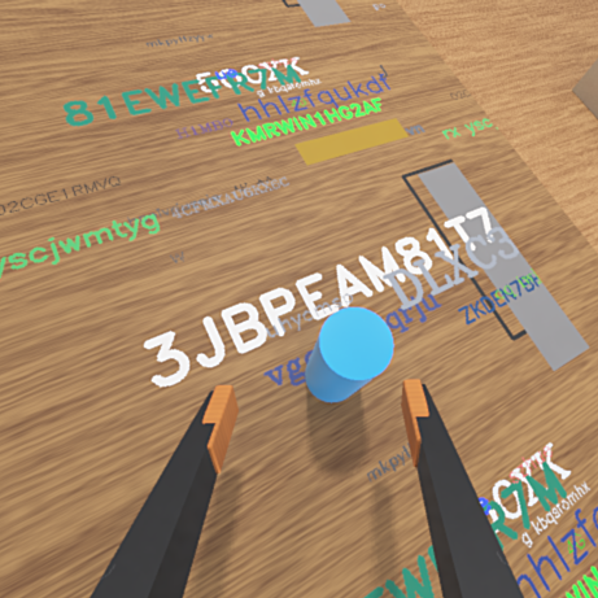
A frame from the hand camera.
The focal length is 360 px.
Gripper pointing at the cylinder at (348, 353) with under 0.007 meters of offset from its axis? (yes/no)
no
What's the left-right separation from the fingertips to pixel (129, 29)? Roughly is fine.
0.14 meters left
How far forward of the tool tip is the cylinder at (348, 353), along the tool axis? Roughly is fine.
approximately 0.01 meters
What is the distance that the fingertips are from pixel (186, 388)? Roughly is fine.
approximately 0.08 meters
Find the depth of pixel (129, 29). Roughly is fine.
approximately 0.27 meters
